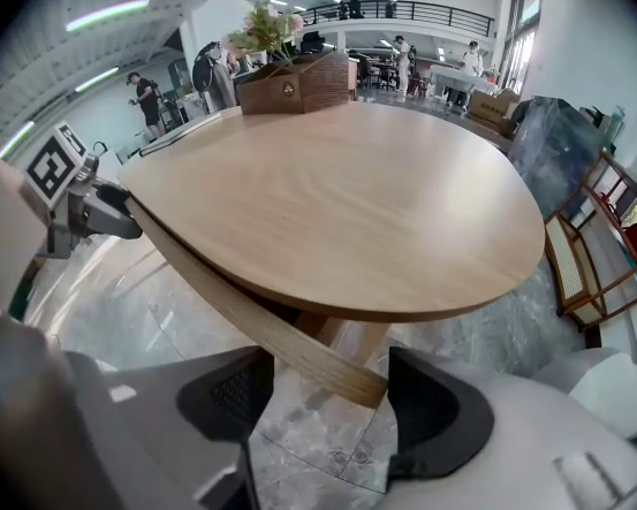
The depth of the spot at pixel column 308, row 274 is 0.06 meters.
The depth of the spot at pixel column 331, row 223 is 0.08 meters.
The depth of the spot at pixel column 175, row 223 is 0.10 meters.
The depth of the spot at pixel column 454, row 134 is 0.19 meters.
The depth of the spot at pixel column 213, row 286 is 0.09 meters.
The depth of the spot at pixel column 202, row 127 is 0.34 meters.
